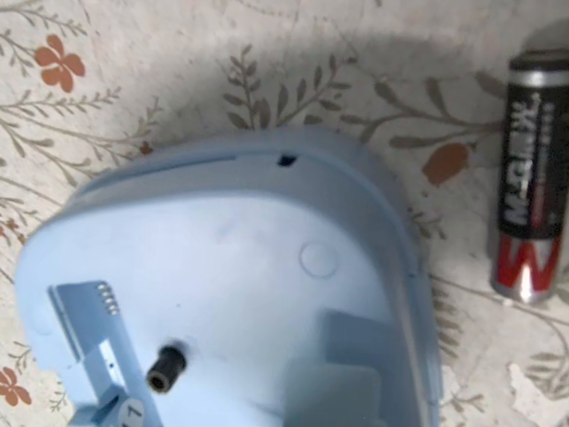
Could you tell me how far apart the point at (152, 14) and the point at (167, 237) really are? Use centimetres. Spell it out.
six centimetres
Depth of the point at (487, 305) minus depth of the point at (167, 237)? Use centimetres. Spell it out.
three centimetres
Which is closer to the camera if you compare the point at (152, 14) and the point at (525, 112)?
the point at (525, 112)
Distance from camera to the point at (111, 104): does it exceed 28 centimetres? Reply YES or NO.
NO
Is the point at (36, 57) more than 6 centimetres from where the picture was taken? Reply YES or NO.
YES
I want to know how far the point at (541, 326) is from the camera. Use centimetres. Spell it out.
thirteen centimetres
What's the straight distance from the point at (487, 305) over to the point at (36, 57)? Use centimetres. Spell it out.
thirteen centimetres
